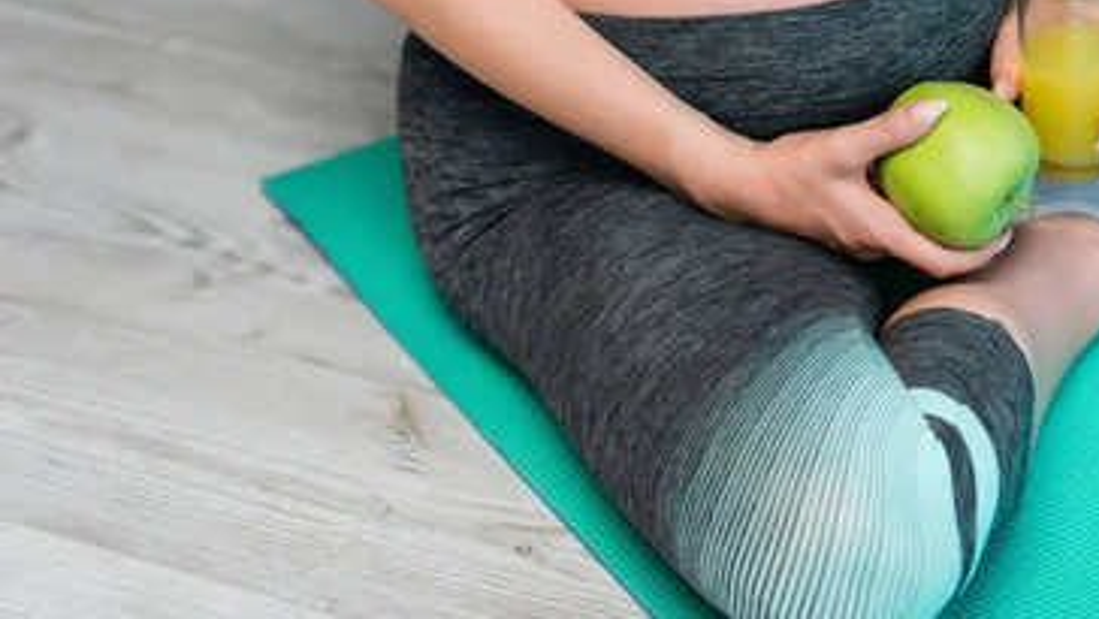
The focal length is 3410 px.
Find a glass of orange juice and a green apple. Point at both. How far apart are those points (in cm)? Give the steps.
Glass of orange juice: pixel (1070, 40), depth ≈ 182.7 cm
Green apple: pixel (964, 167), depth ≈ 173.9 cm
Difference in the image plane ≈ 8.6 cm
Depth difference = 182.7 - 173.9 = 8.8 cm
Distance = √(difference in the image plane² + depth difference²) = √(8.6² + 8.8²) = 12.3 cm
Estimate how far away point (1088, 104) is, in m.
1.827
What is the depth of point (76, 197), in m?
2.069
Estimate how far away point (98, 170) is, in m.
2.094
